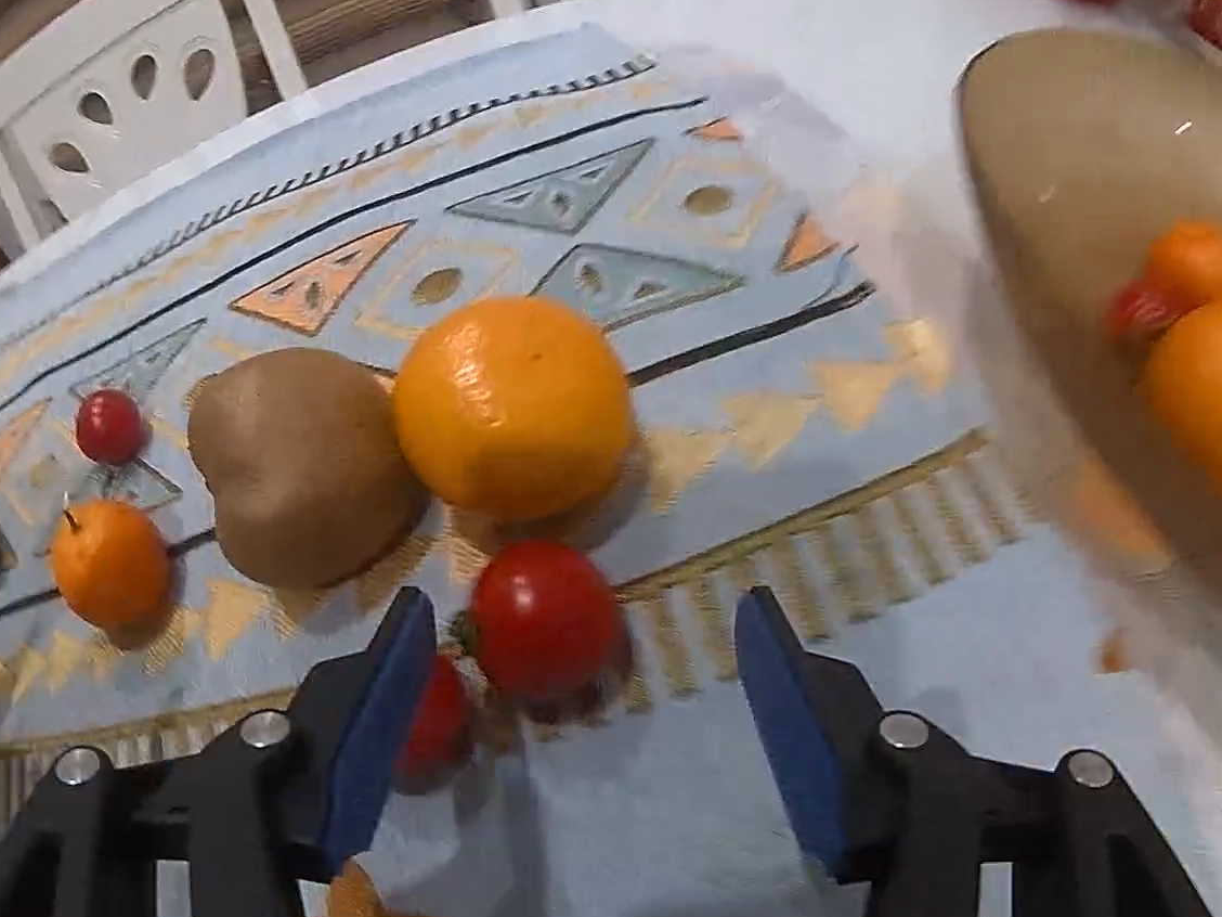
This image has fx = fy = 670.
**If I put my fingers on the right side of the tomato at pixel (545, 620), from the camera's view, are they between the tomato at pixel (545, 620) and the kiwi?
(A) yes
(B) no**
(B)

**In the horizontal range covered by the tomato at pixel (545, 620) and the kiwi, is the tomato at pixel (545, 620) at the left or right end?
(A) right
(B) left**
(A)

